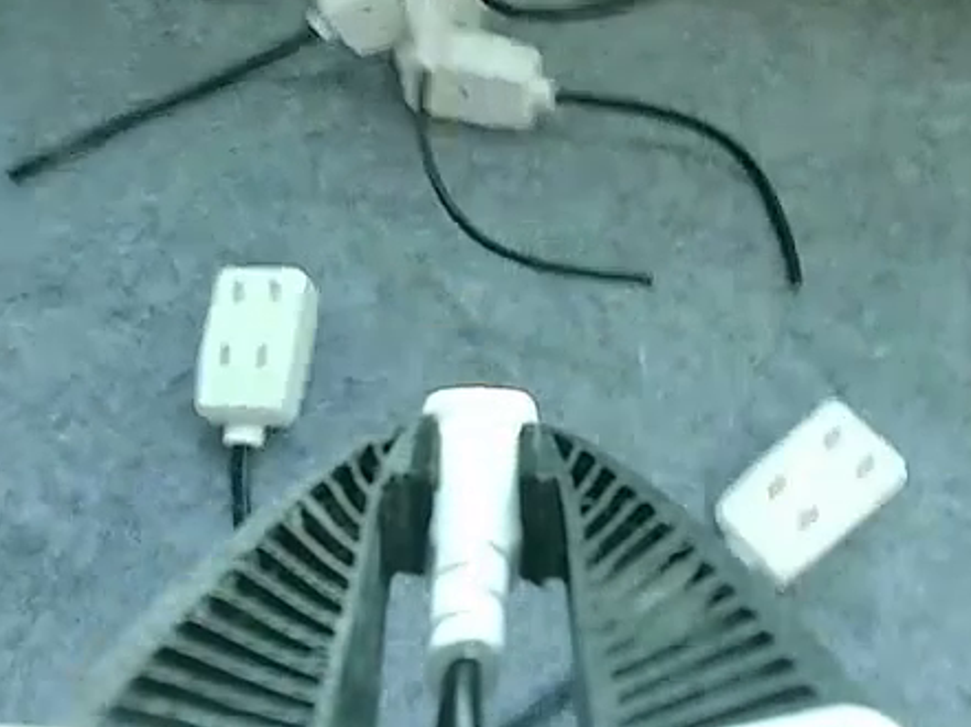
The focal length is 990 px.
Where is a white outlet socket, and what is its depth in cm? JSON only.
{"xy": [258, 344], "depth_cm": 31.0}
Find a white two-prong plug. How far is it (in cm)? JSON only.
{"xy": [476, 525], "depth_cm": 11.6}
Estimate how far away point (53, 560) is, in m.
0.300
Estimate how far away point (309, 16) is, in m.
0.409
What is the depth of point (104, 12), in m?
0.416
